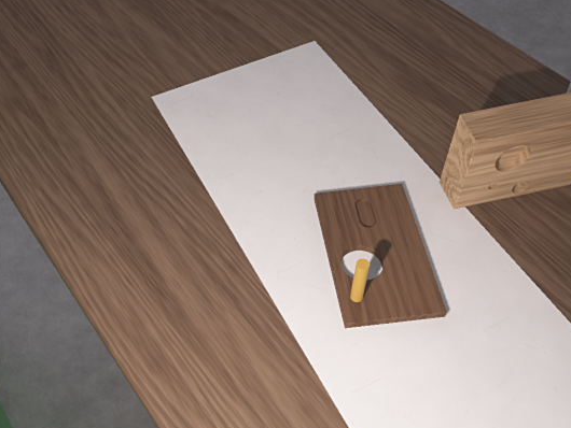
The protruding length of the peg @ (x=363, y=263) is 63 mm.
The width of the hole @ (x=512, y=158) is 40 mm.
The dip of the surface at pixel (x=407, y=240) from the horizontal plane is 0 degrees.
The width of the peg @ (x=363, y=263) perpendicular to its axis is 13 mm.
